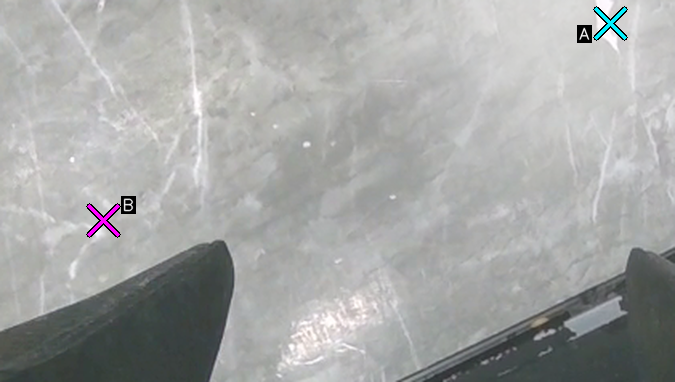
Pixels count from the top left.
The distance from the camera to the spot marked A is 12.1 inches.
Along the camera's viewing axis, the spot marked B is 12.2 inches out.
